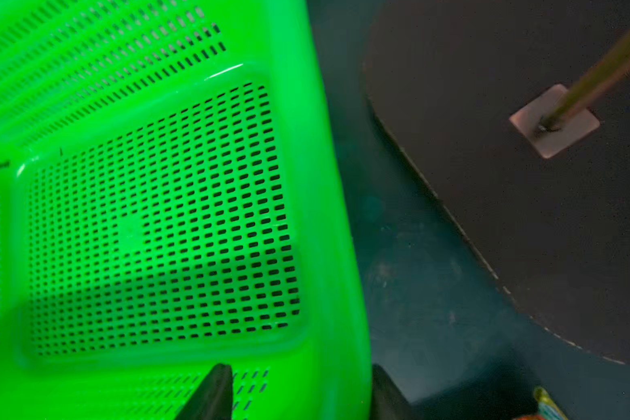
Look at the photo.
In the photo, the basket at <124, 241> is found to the left of the gripper.
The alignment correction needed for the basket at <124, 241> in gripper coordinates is 5.6 in to the left and 1.0 in down.
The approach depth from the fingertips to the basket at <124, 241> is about 5.5 in.
